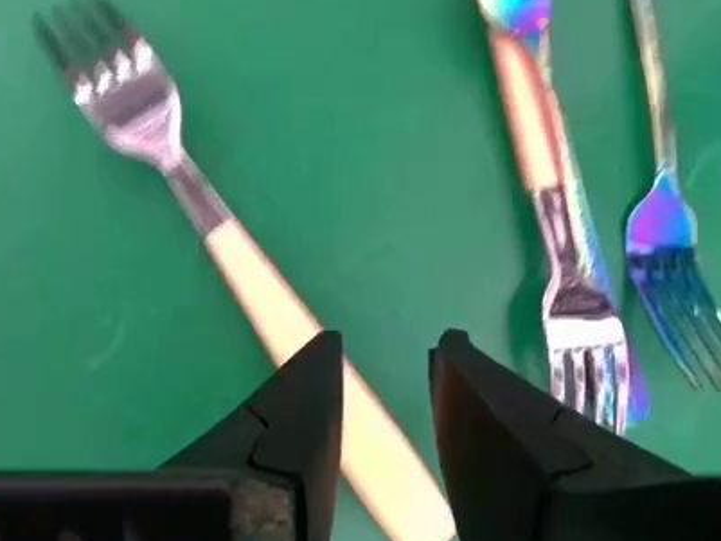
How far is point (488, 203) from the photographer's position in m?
0.202

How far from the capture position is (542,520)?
6.3 centimetres

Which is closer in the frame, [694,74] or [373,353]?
[373,353]

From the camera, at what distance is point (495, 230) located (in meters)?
0.201

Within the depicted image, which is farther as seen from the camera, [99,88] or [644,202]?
[644,202]

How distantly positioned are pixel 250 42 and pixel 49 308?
0.362 ft

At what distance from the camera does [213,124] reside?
191 millimetres

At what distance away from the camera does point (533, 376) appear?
0.195 meters

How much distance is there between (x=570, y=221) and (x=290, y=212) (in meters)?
0.092

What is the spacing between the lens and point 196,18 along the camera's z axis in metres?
0.196

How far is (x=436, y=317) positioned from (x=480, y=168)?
0.179 feet

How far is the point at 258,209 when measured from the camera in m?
0.189

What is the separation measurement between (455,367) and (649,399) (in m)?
0.141

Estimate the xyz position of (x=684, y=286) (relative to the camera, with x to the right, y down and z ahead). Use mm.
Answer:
(111, 5, 206)

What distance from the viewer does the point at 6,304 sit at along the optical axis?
0.567 ft

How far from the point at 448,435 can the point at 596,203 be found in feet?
0.468

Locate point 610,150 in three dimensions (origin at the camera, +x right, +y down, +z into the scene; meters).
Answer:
(0.089, -0.043, 0.212)

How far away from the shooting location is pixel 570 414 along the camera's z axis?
0.074 metres

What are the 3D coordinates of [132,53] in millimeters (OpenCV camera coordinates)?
(-72, -69, 179)

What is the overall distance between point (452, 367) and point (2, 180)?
0.162 metres
